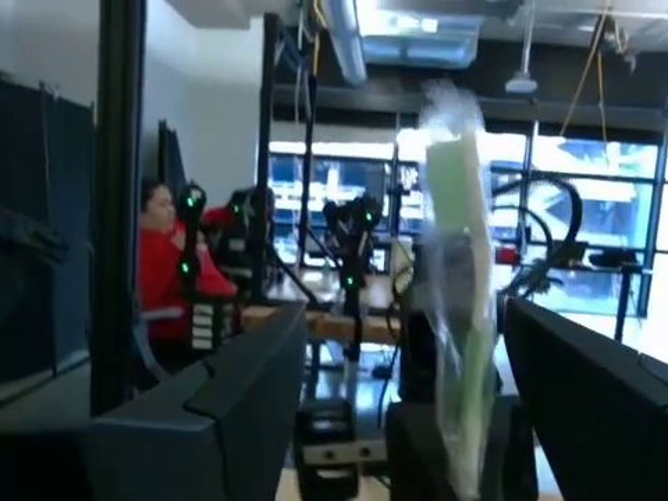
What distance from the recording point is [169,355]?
5.662 ft

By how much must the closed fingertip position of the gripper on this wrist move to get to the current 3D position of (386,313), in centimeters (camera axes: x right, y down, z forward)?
(16.6, 20.2, 146.3)

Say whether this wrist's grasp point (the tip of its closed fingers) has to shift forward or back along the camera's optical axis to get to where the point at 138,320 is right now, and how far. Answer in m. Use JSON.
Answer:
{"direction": "forward", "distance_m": 0.407}

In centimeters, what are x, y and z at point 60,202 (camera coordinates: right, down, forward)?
(-174.8, -31.0, 303.9)

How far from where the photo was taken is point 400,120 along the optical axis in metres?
4.229

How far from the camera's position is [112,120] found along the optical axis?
1.583 feet

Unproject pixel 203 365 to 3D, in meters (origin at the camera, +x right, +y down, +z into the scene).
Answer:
(-0.020, 0.018, 0.074)

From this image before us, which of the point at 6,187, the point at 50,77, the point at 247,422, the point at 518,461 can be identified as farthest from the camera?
the point at 50,77

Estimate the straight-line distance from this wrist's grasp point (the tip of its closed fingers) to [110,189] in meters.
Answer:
0.461

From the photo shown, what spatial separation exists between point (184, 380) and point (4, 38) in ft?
13.279

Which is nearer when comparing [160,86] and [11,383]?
[11,383]

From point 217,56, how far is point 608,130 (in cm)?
351.9

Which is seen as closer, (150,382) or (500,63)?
(150,382)

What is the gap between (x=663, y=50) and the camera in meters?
3.726

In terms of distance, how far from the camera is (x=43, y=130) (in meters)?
2.902

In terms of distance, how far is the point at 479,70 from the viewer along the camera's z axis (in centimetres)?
404.2

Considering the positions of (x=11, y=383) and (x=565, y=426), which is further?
(x=11, y=383)

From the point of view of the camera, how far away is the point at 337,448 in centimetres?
27.5

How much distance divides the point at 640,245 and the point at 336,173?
116.87 inches

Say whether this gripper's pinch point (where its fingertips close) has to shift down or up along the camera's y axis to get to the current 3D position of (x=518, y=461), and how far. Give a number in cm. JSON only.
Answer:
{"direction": "down", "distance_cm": 8.5}

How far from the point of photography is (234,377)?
0.229 ft

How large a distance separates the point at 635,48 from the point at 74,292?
4.847m

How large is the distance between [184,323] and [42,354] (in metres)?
1.794

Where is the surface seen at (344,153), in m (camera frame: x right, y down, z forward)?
(0.111, -0.928, 4.333)

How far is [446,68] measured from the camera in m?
4.108

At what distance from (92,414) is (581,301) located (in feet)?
13.841

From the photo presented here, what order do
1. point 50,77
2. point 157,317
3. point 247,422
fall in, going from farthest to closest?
point 50,77, point 157,317, point 247,422
